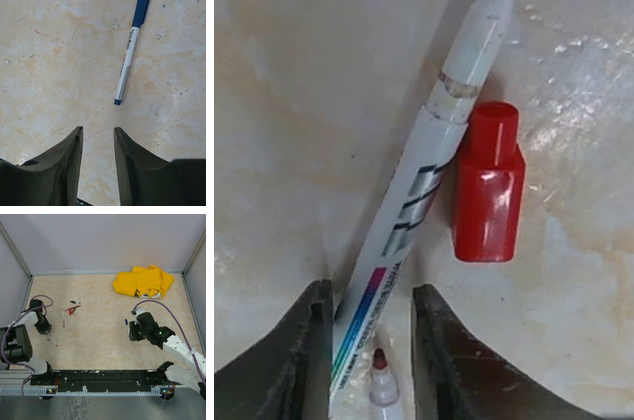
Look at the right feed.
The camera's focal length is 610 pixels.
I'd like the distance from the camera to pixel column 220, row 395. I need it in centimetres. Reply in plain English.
Relative to the camera, pixel column 220, row 395 sits at a depth of 8.0 cm.
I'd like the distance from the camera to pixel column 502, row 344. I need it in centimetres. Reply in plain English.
Relative to the camera, pixel column 502, row 344 sits at a depth of 16.5 cm.
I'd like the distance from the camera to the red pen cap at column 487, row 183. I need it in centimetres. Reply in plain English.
Relative to the camera, the red pen cap at column 487, row 183 sits at a depth of 12.5 cm.
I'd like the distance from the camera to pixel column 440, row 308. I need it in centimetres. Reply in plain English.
Relative to the camera, pixel column 440, row 308 sits at a depth of 12.8 cm.
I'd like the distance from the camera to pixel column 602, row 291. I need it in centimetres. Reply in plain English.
Relative to the camera, pixel column 602, row 291 sits at a depth of 15.6 cm.
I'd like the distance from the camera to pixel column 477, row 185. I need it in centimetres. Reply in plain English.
Relative to the camera, pixel column 477, row 185 sits at a depth of 12.6 cm.
